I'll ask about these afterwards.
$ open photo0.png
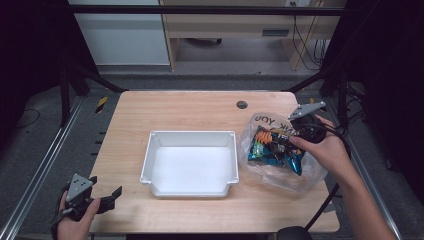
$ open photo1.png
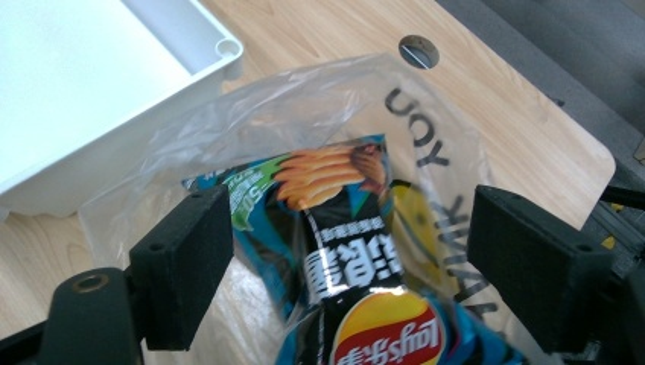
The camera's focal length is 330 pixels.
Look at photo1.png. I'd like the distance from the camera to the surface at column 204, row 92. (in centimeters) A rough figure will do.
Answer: 24 centimetres.
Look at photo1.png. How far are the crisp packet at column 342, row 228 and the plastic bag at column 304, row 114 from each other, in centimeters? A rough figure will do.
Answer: 11 centimetres.
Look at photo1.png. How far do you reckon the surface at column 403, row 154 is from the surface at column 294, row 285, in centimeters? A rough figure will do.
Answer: 14 centimetres.
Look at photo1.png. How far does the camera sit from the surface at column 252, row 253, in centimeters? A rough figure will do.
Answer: 23 centimetres.
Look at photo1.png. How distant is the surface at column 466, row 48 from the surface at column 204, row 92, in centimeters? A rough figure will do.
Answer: 31 centimetres.
